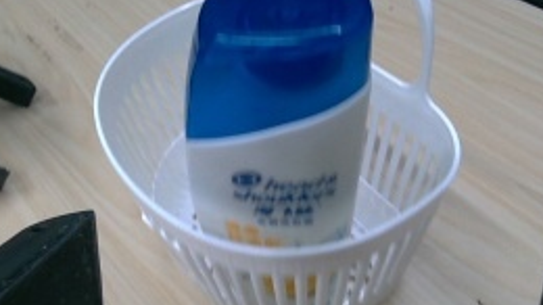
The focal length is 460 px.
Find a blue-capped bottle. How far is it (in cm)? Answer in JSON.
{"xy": [280, 61], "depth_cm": 13.0}
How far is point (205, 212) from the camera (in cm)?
17.4
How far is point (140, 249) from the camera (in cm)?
26.6
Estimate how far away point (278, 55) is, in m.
0.129
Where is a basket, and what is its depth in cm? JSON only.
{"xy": [301, 291], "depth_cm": 18.1}
